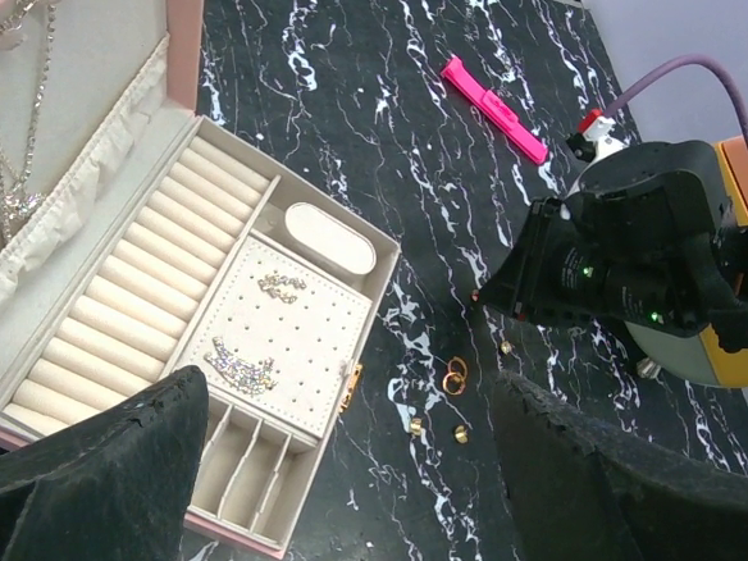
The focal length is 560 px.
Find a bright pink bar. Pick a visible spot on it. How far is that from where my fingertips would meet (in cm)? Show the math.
Where the fingertips would meet: pixel (347, 379), depth: about 14.9 cm
Bright pink bar: pixel (488, 103), depth: about 63.5 cm
Forward = object depth - fingertip depth = 63.5 - 14.9 = 48.6 cm
Right of the fingertips: about 15.4 cm
Down from the fingertips: about -25.9 cm
Total distance = sqrt(forward^2 + right^2 + down^2) = sqrt(48.6^2 + 15.4^2 + (-25.9)^2) = 57.2 cm
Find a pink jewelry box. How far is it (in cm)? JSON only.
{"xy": [21, 332], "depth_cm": 27.7}
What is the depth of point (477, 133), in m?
0.624
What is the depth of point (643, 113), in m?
0.828
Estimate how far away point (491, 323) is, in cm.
54.5
